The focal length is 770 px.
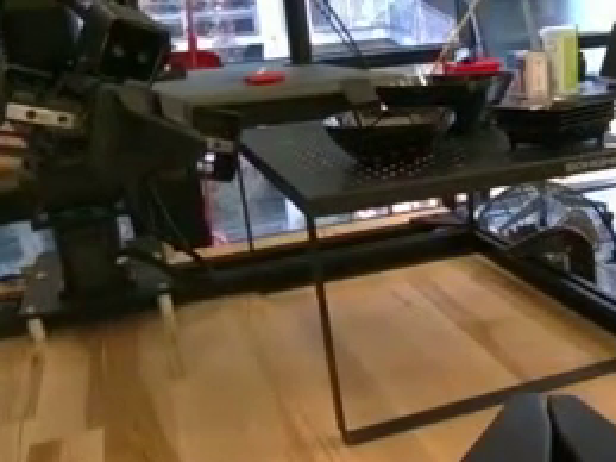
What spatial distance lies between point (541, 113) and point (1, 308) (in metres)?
0.50

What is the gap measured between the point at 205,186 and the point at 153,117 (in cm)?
62.7

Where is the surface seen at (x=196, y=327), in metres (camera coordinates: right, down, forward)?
(-0.090, 0.083, 0.690)

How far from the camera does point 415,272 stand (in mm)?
754

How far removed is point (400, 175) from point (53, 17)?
0.30 metres

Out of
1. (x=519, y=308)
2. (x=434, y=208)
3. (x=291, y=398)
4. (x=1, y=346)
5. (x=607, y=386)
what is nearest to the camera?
(x=607, y=386)

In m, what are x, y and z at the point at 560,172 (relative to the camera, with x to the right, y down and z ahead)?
(0.152, -0.036, 0.451)

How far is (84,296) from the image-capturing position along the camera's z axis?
73.4cm

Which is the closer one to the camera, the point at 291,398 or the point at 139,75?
the point at 291,398

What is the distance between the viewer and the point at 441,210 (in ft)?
2.86

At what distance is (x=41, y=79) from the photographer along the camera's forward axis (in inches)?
22.51

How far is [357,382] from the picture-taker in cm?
54.0

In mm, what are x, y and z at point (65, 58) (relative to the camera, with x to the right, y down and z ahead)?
(-168, -123, 620)

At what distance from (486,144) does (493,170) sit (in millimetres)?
70

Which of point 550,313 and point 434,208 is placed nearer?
point 550,313

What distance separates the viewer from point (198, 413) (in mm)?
534

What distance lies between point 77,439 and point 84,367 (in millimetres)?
118

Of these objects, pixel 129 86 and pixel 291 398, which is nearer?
pixel 291 398

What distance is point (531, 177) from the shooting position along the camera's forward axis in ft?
1.47

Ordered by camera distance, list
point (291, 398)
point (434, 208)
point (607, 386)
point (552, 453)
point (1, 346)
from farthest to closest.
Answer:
point (434, 208) → point (1, 346) → point (291, 398) → point (607, 386) → point (552, 453)

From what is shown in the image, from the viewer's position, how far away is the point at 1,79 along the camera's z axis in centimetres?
55.2

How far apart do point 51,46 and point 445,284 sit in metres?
0.36

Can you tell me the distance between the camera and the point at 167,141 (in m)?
0.55
